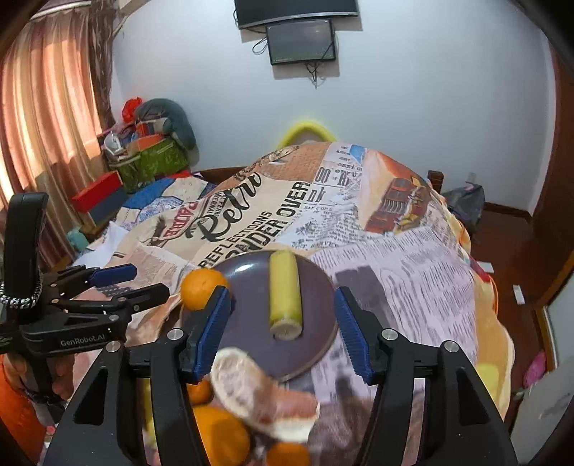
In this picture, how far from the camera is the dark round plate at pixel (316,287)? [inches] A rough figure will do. 11 in.
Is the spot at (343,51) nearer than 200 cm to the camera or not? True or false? True.
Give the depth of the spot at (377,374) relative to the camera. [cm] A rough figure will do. 6 cm.
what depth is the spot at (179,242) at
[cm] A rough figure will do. 38 cm.
